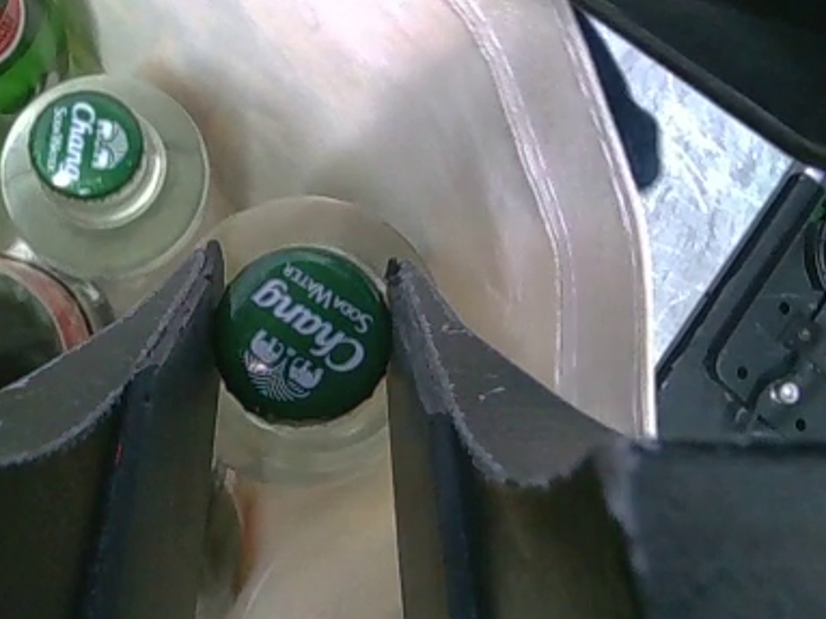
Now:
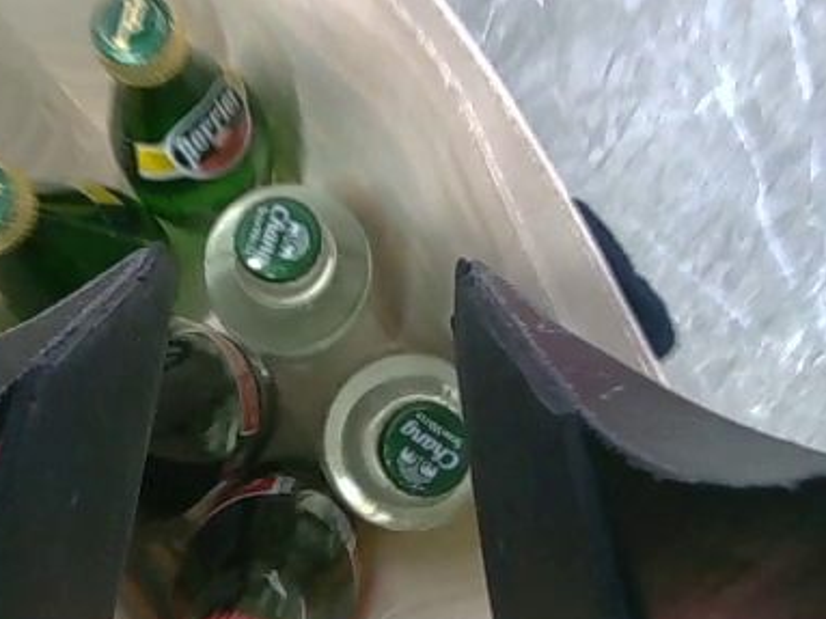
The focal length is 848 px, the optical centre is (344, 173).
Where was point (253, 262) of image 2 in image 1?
[59, 178]
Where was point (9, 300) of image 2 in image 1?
out of view
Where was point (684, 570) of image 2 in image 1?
on the gripper
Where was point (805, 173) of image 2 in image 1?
hidden
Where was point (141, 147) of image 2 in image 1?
out of view
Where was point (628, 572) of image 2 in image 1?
on the gripper
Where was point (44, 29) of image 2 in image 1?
out of view
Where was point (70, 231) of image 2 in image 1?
out of view
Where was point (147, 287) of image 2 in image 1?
on the gripper
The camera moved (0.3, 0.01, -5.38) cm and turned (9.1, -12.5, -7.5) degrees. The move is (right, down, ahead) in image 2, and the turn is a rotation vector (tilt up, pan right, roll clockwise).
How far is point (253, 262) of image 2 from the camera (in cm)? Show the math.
In image 1: (59, 178)
Lens distortion: small
Without the rotation = (59, 178) rotated by (-9.1, 12.5, 7.5) degrees = (245, 286)
Disparity in y = 286 - 262 = 24 px
Pixels from centre = 286 - 173 = 113 px
Depth = (focal length · move down - pixels from centre · move ahead) / disparity = (848 · 0.01 - 113 · (-5.38)) / 24 = (8.48 - (-607.94)) / 24 = 616.42 / 24 = 25.7 cm
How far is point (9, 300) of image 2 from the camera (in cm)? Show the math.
In image 1: out of view, so can't triangulate
Depth ≈ 30.4 cm
